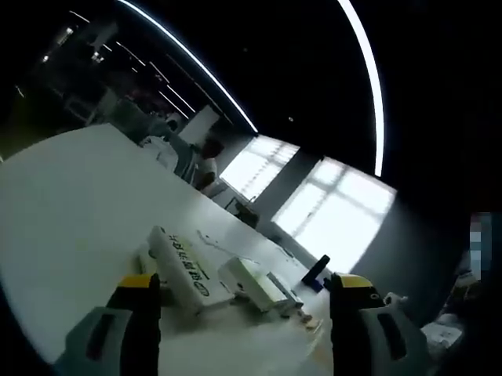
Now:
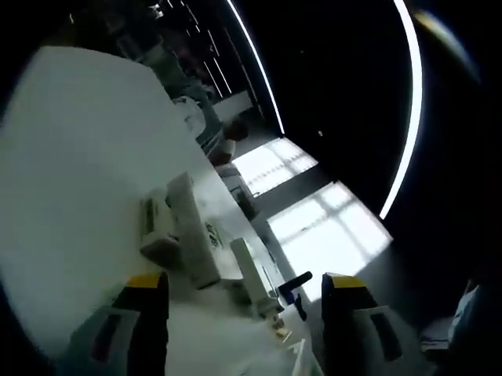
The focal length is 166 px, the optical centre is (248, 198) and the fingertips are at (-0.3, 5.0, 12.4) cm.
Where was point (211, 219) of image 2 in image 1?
[203, 248]
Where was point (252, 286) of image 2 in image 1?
[258, 297]
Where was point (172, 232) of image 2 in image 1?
[161, 278]
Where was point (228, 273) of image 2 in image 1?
[216, 299]
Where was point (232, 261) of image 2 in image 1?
[222, 288]
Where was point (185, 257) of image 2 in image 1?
[176, 295]
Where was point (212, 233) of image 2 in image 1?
[194, 268]
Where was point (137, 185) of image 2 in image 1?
[125, 242]
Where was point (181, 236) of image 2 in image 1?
[168, 279]
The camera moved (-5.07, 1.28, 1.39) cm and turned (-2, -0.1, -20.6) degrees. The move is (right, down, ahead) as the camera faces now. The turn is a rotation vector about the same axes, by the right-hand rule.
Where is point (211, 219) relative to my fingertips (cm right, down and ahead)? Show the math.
Same point in image 1: (203, 248)
Lens distortion: too large to triangulate
Depth by eye ≈ 18.2 cm
Right of the camera ≈ -4.2 cm
Down from the camera ≈ 2.4 cm
Offset = (right, down, depth) - fingertips = (-4.2, 2.4, 18.2) - (-0.3, 5.0, 12.4) = (-3.9, -2.6, 5.8) cm
Between the fingers? no
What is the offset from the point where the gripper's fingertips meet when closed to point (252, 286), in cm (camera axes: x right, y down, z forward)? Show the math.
Same point in image 1: (258, 297)
Lens distortion: too large to triangulate
Depth by eye ≈ 24.3 cm
Right of the camera ≈ 0.7 cm
Down from the camera ≈ 14.3 cm
Offset = (right, down, depth) - fingertips = (0.7, 14.3, 24.3) - (-0.3, 5.0, 12.4) = (1.0, 9.3, 11.9) cm
Between the fingers? no
